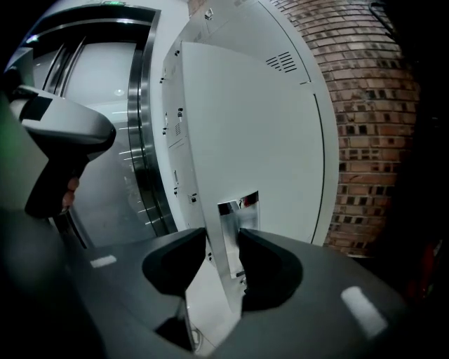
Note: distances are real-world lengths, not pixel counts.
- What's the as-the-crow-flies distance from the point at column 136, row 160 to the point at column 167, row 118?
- 0.410m
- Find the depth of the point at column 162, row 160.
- 0.735m
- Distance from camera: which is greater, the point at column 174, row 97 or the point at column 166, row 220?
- The point at column 166, row 220
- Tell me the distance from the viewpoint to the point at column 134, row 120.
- 0.625m
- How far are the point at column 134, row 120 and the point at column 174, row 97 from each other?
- 0.412m
